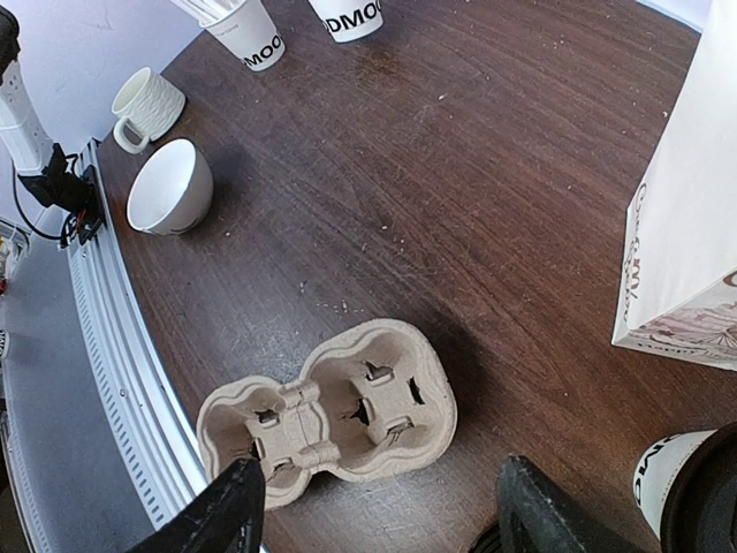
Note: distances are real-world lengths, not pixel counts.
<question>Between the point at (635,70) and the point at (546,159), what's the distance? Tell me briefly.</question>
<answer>Best guess: 15.7 cm.</answer>
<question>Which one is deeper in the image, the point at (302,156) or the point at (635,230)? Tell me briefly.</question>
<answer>That's the point at (302,156).</answer>
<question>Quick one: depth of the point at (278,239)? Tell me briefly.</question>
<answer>The point at (278,239) sits about 37.6 cm away.</answer>
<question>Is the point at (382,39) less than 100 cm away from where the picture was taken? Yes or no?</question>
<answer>Yes</answer>
